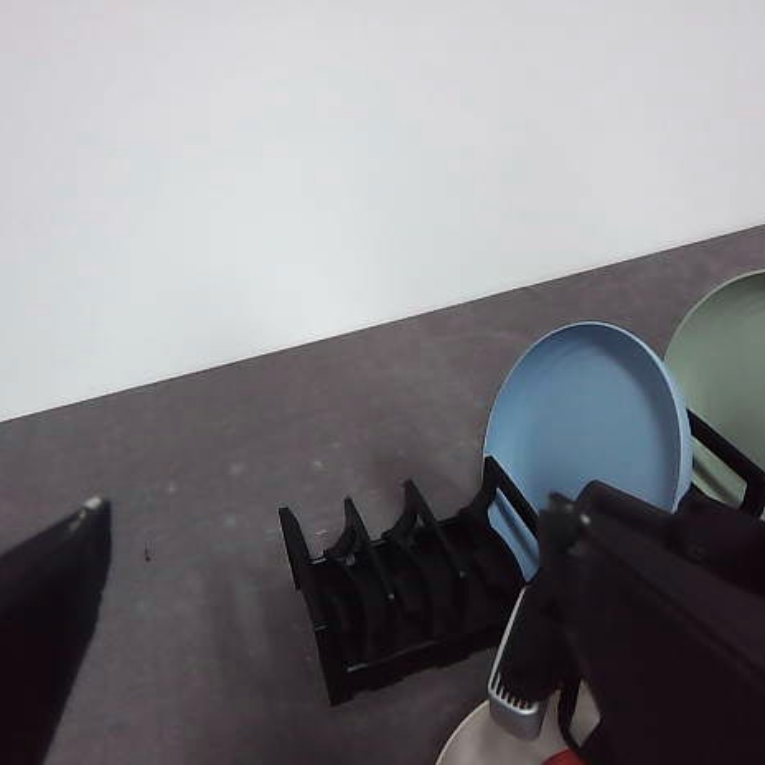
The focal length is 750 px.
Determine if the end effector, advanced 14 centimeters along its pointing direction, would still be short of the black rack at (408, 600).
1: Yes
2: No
1
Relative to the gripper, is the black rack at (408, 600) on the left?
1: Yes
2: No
2
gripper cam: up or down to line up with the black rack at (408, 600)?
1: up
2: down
2
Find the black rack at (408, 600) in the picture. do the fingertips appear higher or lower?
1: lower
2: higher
2
